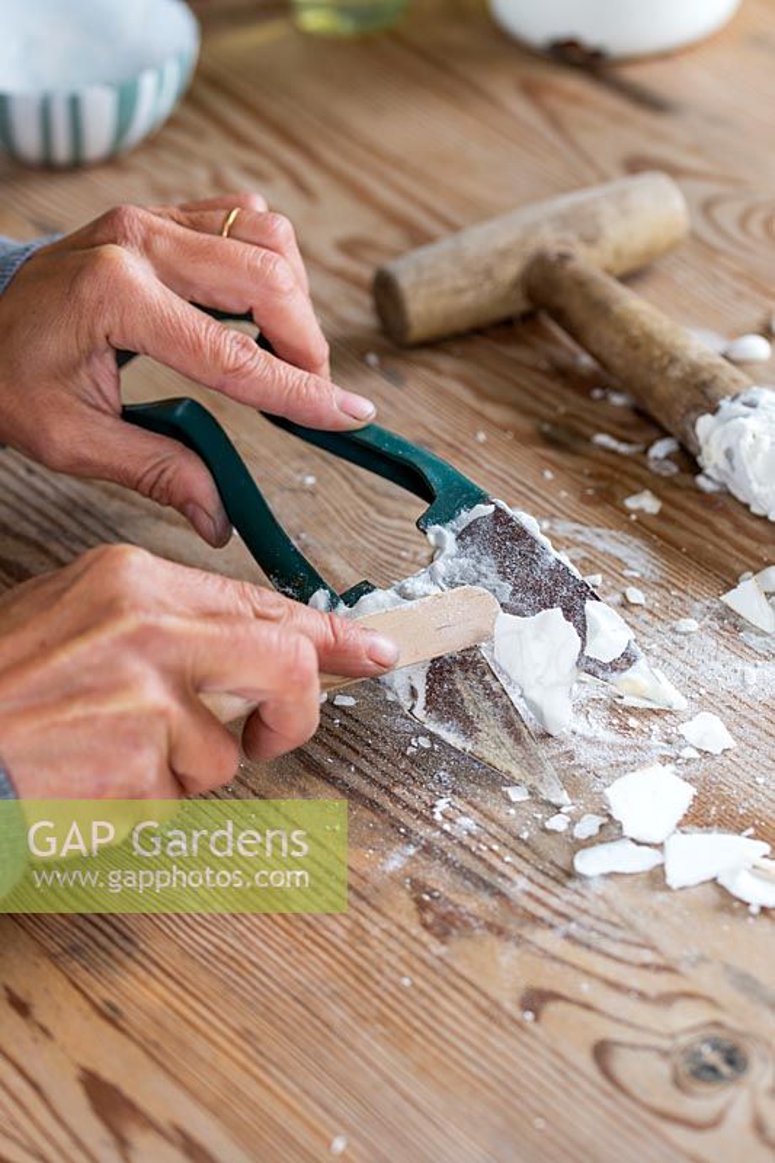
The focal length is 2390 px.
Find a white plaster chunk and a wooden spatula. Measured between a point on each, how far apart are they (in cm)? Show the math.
White plaster chunk: at (540, 663), depth ~ 84.6 cm
Wooden spatula: at (407, 633), depth ~ 82.4 cm
Gap in the image plane ~ 4.8 cm
Depth gap = 84.6 - 82.4 = 2.2 cm
Total distance = sqrt(gap in the image plane**2 + depth gap**2) = sqrt(4.8**2 + 2.2**2) = 5.3 cm
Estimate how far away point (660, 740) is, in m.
0.852
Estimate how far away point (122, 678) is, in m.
0.767
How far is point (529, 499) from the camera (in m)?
0.962
